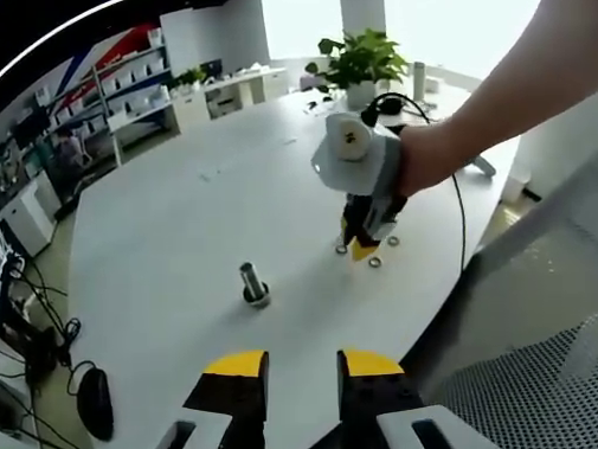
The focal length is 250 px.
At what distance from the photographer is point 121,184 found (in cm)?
72.4

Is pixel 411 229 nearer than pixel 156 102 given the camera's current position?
Yes

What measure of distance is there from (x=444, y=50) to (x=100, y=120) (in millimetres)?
5500

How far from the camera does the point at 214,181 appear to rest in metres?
0.600

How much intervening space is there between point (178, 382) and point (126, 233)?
398 millimetres

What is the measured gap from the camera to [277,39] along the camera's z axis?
333.4 centimetres

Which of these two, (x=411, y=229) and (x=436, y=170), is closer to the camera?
(x=436, y=170)

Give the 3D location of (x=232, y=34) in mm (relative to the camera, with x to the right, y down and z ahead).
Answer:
(-1319, -3865, 3890)

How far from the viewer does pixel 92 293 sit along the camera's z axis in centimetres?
36.1

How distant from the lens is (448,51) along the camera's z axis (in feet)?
5.844

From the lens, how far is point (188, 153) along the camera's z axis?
0.800 metres

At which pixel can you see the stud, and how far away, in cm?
[254,282], 29.8 cm

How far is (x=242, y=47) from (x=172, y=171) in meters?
4.672

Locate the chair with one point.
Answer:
(565, 342)

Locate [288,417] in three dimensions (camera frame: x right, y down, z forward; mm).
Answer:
(-11, 202, 207)

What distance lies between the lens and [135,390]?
0.227 m

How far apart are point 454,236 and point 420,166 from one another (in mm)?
214

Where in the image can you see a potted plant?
(359, 64)

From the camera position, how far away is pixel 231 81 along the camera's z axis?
2629 millimetres

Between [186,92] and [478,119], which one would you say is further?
[186,92]
